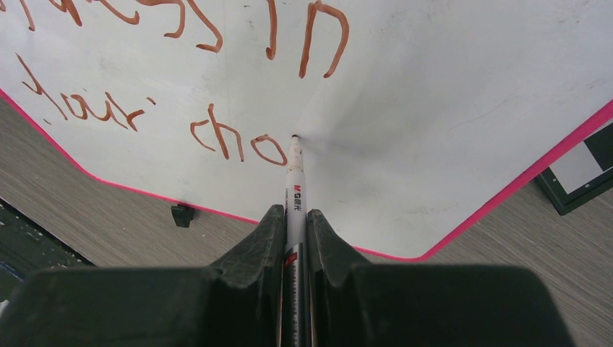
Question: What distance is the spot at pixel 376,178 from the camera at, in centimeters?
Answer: Relative to the camera, the spot at pixel 376,178 sits at a depth of 19.9 centimeters.

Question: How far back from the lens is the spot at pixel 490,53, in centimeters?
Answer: The spot at pixel 490,53 lies at roughly 11.5 centimeters from the camera.

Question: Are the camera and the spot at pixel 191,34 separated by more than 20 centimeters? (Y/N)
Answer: N

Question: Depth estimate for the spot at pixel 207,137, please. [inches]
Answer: The spot at pixel 207,137 has a depth from the camera of 8.1 inches.

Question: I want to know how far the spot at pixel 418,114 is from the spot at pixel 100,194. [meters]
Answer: Taking depth into account, the spot at pixel 418,114 and the spot at pixel 100,194 are 0.350 meters apart.

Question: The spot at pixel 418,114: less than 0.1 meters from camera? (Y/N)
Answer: N

